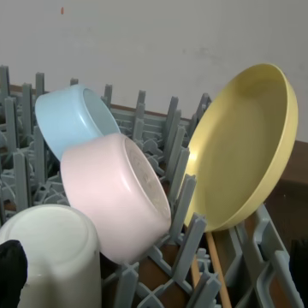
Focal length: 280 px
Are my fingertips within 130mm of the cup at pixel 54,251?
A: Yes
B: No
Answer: A
